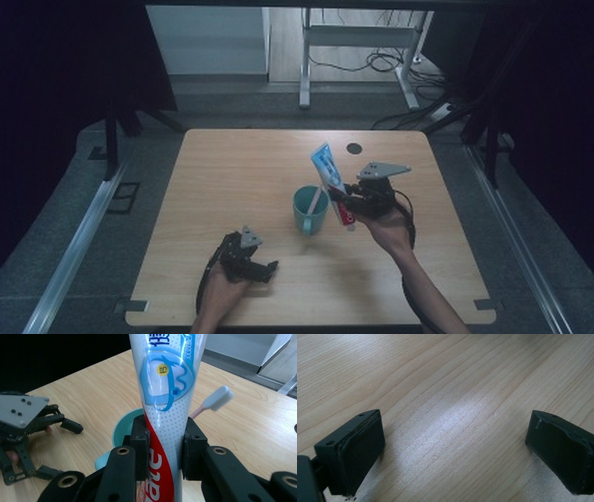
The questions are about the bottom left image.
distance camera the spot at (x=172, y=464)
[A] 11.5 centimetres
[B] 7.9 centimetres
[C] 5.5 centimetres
[B]
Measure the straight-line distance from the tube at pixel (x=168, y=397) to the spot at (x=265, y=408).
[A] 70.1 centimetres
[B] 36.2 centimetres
[B]
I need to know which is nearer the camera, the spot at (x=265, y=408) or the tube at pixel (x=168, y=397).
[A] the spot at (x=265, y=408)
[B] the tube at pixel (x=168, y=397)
[B]
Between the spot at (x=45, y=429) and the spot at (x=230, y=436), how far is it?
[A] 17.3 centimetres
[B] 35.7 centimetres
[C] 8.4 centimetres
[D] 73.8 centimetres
[B]
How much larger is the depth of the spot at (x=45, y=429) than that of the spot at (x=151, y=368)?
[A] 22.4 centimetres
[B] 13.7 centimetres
[A]
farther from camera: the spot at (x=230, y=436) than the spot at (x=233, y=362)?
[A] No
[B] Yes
[A]
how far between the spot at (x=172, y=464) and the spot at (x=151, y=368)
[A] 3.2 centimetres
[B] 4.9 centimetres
[B]
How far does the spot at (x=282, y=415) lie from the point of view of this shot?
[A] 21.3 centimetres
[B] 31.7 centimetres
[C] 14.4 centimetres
[B]
